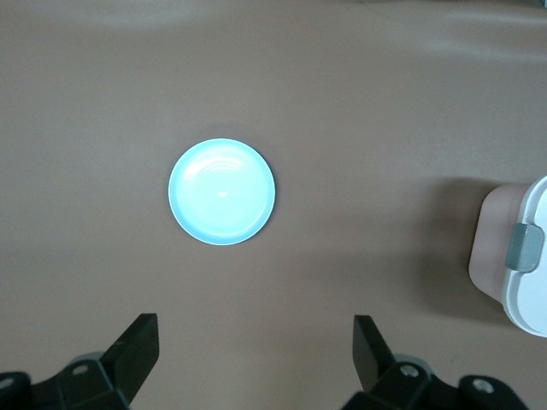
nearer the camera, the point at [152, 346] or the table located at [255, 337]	The point at [152, 346]
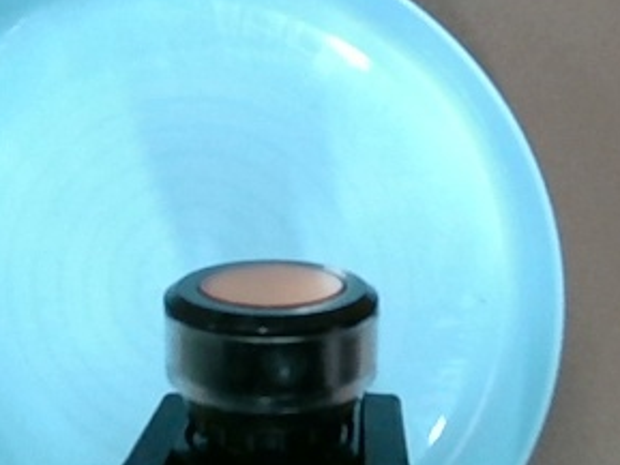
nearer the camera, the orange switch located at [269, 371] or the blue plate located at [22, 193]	The orange switch
